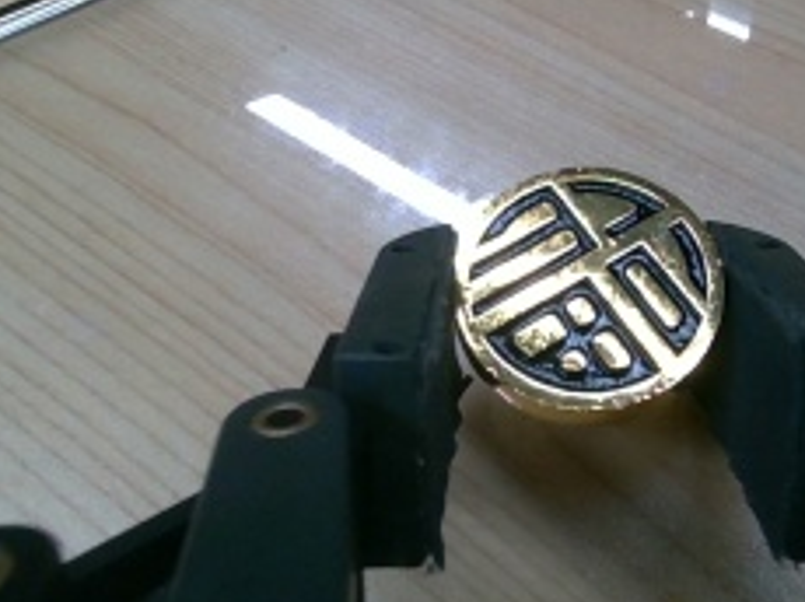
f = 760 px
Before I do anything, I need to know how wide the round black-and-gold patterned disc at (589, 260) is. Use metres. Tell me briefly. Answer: The physical width of the round black-and-gold patterned disc at (589, 260) comes out to 0.030 m.
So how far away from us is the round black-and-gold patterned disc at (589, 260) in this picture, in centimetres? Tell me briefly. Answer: Measured from the camera, the round black-and-gold patterned disc at (589, 260) is 8.8 cm away.
